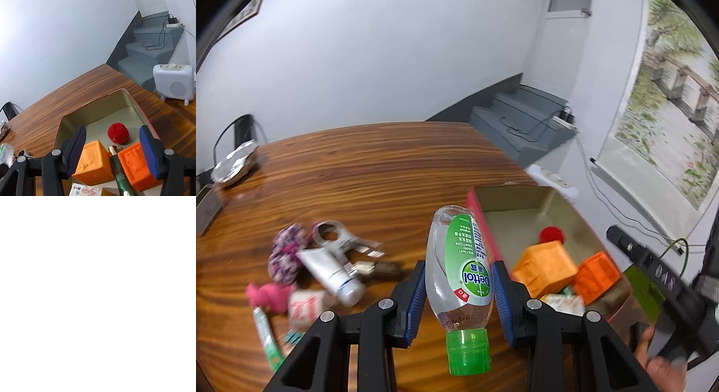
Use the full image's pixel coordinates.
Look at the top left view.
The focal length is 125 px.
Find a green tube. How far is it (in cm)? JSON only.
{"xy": [122, 178], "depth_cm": 15.4}
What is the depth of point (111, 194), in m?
0.14
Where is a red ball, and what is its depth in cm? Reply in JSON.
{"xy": [118, 133], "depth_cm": 21.6}
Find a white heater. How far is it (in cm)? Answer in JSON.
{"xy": [175, 81], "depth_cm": 58.7}
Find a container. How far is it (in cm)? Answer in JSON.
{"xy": [94, 106], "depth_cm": 30.2}
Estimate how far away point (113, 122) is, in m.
0.30
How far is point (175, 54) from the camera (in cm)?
107.7
